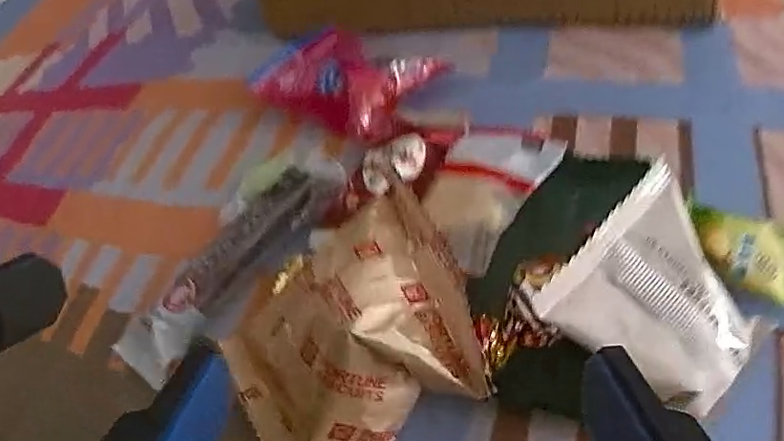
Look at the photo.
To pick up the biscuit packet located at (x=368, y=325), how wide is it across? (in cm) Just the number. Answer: 5.0
